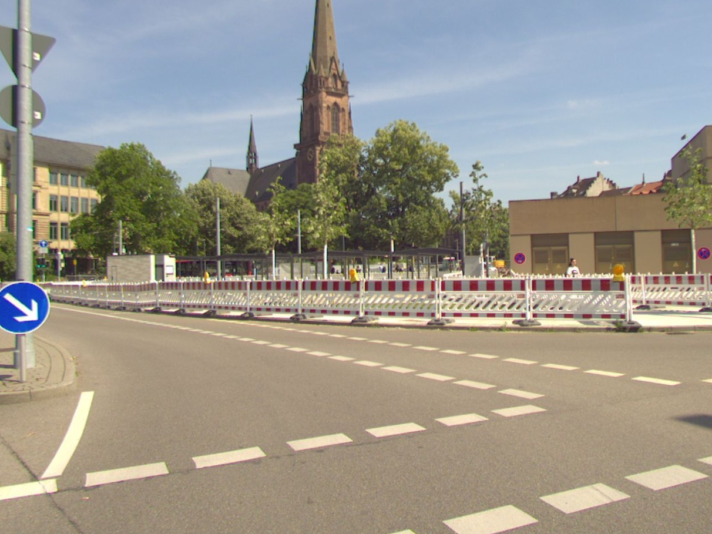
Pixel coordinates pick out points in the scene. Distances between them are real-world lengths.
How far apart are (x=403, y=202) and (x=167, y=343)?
65.0m

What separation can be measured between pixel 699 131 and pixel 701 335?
2033 centimetres

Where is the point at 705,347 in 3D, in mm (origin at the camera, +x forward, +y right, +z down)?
(9094, 5596, 1252)

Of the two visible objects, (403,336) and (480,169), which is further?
(480,169)

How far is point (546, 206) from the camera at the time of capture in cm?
2840

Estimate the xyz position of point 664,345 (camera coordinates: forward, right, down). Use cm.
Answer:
(942, 509, 126)

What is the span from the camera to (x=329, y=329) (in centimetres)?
1427

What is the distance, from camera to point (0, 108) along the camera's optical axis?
8145 mm

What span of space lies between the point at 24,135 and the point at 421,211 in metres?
69.0

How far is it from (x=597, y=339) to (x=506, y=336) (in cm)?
183

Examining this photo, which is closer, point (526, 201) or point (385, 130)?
point (526, 201)

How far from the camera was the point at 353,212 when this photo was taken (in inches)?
2978

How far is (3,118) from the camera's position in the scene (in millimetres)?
8115

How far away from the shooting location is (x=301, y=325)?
15.4 meters

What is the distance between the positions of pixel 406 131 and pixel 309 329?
212 ft

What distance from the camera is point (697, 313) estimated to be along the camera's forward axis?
1512 cm

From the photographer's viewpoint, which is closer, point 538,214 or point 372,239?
point 538,214

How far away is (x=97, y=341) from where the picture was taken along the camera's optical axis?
40.0 ft

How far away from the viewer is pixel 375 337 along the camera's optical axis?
38.5ft

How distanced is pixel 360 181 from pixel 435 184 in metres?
9.84

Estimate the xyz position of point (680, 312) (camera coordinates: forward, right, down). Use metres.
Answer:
(15.62, 8.91, 1.22)

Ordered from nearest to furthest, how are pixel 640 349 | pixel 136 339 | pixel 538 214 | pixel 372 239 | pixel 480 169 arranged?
1. pixel 640 349
2. pixel 136 339
3. pixel 480 169
4. pixel 538 214
5. pixel 372 239

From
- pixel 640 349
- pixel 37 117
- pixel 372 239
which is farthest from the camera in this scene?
pixel 372 239
